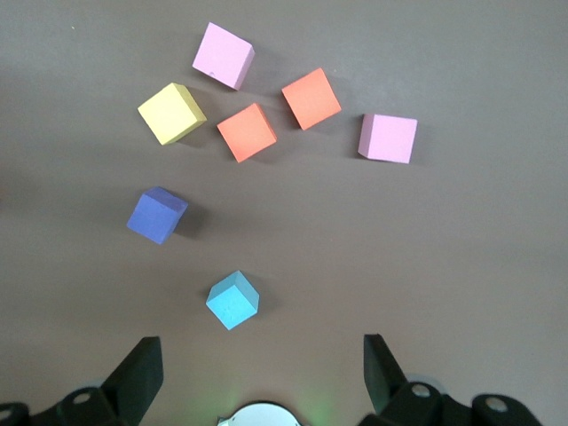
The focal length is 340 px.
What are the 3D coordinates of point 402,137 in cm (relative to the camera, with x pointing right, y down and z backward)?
(16.0, -10.6, -47.0)

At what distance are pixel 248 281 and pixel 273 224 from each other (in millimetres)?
114

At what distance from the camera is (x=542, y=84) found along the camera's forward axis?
50.8 cm

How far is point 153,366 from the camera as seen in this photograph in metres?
0.142

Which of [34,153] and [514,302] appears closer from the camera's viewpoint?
[34,153]

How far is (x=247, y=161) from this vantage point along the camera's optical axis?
1.787 feet

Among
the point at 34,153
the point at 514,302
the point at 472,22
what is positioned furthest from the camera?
the point at 514,302

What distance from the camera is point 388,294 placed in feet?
1.988

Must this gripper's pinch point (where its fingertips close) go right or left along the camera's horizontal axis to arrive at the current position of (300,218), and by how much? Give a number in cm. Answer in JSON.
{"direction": "right", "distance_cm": 3.5}

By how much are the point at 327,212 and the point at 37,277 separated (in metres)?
0.516

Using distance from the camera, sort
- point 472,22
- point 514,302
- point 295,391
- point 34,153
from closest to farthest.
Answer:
point 472,22 < point 34,153 < point 514,302 < point 295,391

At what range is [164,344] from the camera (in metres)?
0.638

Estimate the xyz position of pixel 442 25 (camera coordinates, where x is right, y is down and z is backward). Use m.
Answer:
(0.224, -0.271, -0.487)

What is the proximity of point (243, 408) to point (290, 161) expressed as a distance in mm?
493

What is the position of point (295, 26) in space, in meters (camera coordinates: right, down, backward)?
(0.013, -0.271, -0.491)

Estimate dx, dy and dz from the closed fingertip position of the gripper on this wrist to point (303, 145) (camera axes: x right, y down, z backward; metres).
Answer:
(0.039, -0.167, -0.374)

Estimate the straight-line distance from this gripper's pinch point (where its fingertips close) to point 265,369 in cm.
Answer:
54.4

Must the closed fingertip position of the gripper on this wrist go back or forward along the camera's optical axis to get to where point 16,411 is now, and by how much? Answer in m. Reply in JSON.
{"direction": "back", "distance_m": 0.068}

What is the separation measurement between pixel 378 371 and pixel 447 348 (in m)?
0.609

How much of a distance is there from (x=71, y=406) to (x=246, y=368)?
0.603m

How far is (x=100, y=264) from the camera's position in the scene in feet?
1.937

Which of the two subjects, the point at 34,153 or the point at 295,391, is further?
the point at 295,391

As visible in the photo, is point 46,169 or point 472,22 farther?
point 46,169

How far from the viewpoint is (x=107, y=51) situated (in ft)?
1.639

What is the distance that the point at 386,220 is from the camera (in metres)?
0.569

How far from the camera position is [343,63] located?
50.4cm

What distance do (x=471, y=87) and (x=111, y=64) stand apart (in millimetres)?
538
